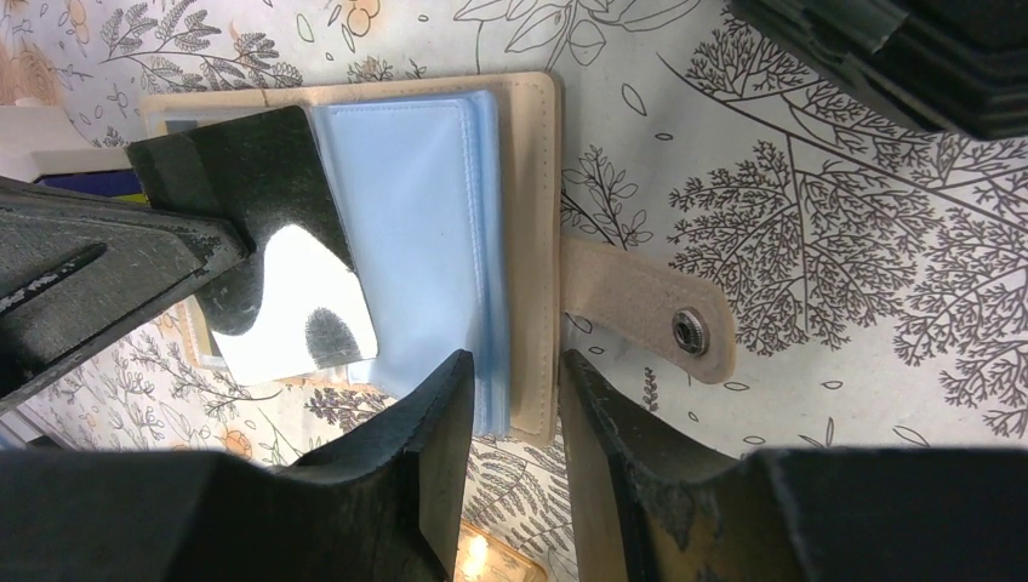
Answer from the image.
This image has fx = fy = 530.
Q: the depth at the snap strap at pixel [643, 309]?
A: about 13.2cm
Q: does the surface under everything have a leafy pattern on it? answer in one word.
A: yes
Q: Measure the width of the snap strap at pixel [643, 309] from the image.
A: about 2.1cm
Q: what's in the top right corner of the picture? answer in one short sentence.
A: it's part of a hard black object with angled edges.
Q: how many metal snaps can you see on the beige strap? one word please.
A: one
